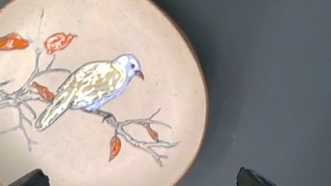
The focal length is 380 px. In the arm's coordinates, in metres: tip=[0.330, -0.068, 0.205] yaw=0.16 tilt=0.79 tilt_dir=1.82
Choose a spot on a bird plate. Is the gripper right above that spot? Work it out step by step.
Bird plate: at (84, 100)
Going straight down, the gripper lands at: (161, 134)
Offset right in the image ≈ -0.065 m
Offset up in the image ≈ 0.028 m
Image right, in the arm's axes = (cos(yaw), sin(yaw)) = (cos(0.16), sin(0.16)) = (0.987, 0.159)
Image up, in the arm's axes = (-sin(yaw), cos(yaw)) = (-0.159, 0.987)
Move = offset right × image right + offset up × image up = -0.065 × (0.987, 0.159) + 0.028 × (-0.159, 0.987) = (-0.069, 0.017) m
Goal = tip + move = (0.330, -0.068) + (-0.069, 0.017) = (0.261, -0.051) m
Length of the move = √((-0.069)² + 0.017²) = 0.071 m
Lined up (within 0.02 m)? 0.071 ≥ 0.02, so no
